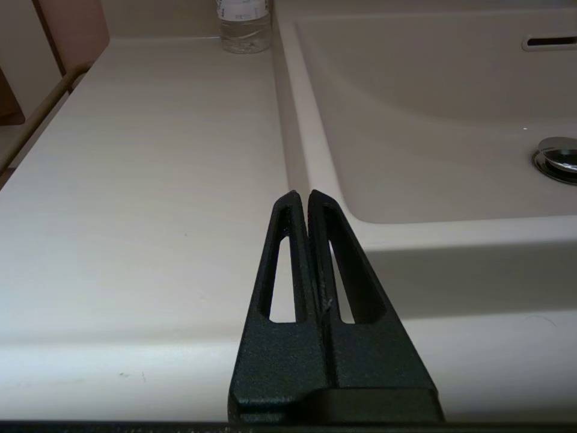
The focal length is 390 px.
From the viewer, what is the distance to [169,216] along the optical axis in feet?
0.875

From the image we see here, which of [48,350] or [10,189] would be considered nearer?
[48,350]

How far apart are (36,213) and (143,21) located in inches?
14.24

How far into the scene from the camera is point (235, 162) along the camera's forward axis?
316mm

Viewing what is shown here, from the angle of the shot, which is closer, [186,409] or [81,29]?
[186,409]

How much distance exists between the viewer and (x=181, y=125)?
1.176 ft

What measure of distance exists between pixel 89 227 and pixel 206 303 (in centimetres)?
10.6

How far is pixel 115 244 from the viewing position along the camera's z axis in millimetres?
246

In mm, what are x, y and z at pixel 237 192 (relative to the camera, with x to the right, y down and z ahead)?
(-38, -18, 289)

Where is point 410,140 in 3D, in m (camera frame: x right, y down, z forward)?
(0.132, -0.082, 0.429)

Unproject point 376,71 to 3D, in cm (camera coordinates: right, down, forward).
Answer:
(9.9, -16.4, 44.6)

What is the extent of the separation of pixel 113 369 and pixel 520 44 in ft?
1.637

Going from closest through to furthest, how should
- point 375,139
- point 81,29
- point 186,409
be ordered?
point 186,409 → point 375,139 → point 81,29

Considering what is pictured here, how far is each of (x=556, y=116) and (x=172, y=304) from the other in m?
0.485

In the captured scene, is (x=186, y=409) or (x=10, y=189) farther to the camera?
(x=10, y=189)

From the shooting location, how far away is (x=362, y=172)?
14.00 inches

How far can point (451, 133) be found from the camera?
0.457m

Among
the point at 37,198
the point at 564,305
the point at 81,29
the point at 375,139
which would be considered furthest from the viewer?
the point at 81,29

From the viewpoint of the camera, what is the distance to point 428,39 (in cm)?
43.4

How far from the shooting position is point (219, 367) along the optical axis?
184 mm

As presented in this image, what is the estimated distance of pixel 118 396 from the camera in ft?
0.567

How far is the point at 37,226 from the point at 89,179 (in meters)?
0.055

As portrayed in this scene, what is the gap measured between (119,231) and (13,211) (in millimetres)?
83
